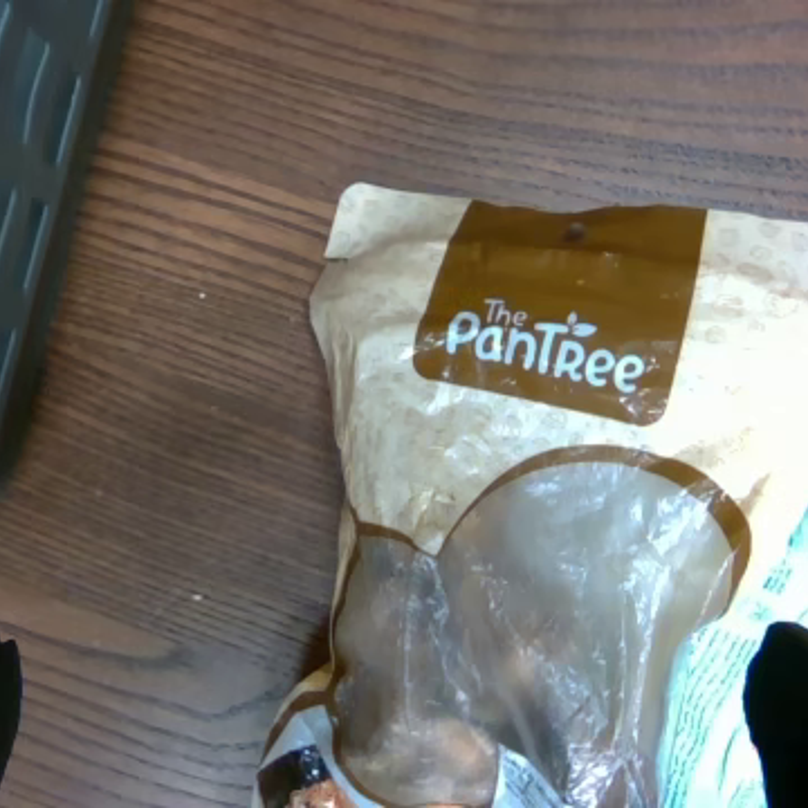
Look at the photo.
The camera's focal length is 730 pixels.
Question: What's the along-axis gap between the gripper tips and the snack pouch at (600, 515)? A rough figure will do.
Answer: 0.09 meters

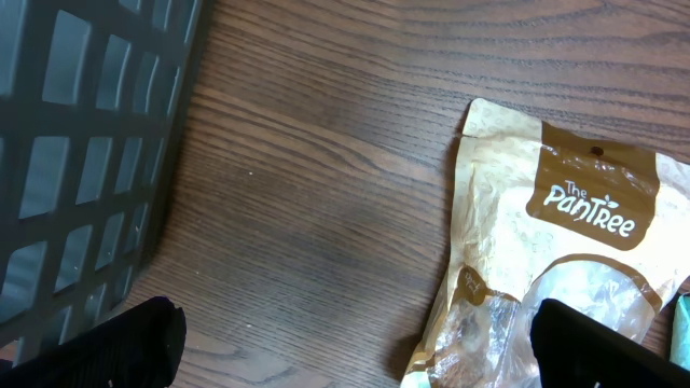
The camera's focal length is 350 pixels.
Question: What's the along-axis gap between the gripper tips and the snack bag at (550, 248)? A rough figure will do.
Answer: 0.09 meters

